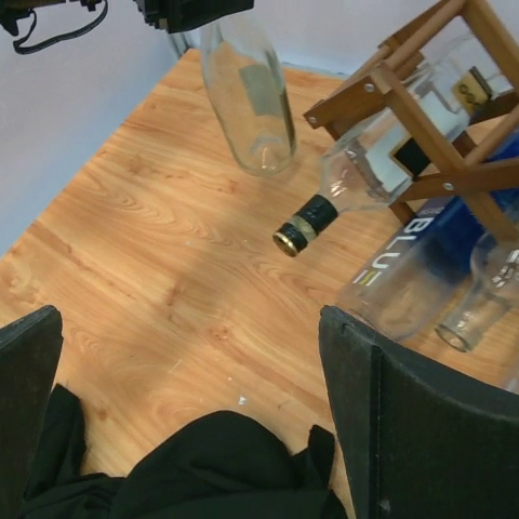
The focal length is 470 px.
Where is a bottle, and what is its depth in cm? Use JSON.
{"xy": [241, 69], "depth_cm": 45.3}
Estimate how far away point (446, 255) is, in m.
0.420
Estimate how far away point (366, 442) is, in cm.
10.5
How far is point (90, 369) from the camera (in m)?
0.595
